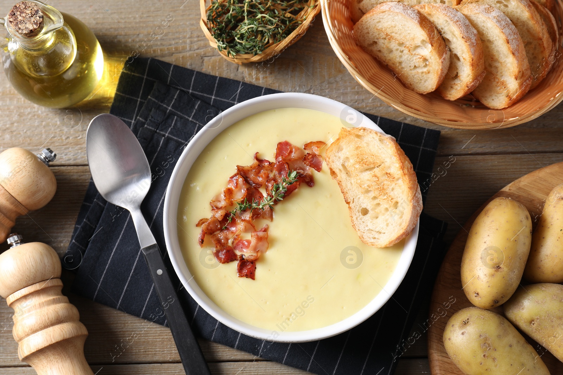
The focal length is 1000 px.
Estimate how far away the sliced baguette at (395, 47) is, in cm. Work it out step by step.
Edges: (367, 11), (444, 77)
Real size ≈ 6.9 cm
Size in pixels = √((444 − 367)² + (77 − 11)²) = 101 px
Distance from the camera = focal length × real size ÷ size in pixels = 1000 × 6.9 ÷ 101 = 68.3 cm
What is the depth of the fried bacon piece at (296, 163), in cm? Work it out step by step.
Edges: (275, 164), (322, 164)
Real size ≈ 3.2 cm
Size in pixels = 322 − 275 = 47 px
Distance from the camera = focal length × real size ÷ size in pixels = 1000 × 3.2 ÷ 47 = 68.1 cm
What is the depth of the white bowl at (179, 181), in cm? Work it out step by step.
Edges: (162, 219), (417, 221)
Real size ≈ 17.1 cm
Size in pixels = √((417 − 162)² + (221 − 219)²) = 255 px
Distance from the camera = focal length × real size ÷ size in pixels = 1000 × 17.1 ÷ 255 = 67.1 cm
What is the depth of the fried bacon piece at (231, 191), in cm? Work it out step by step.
Edges: (241, 176), (214, 208)
Real size ≈ 2.9 cm
Size in pixels = √((241 − 214)² + (208 − 176)²) = 42 px
Distance from the camera = focal length × real size ÷ size in pixels = 1000 × 2.9 ÷ 42 = 69.0 cm
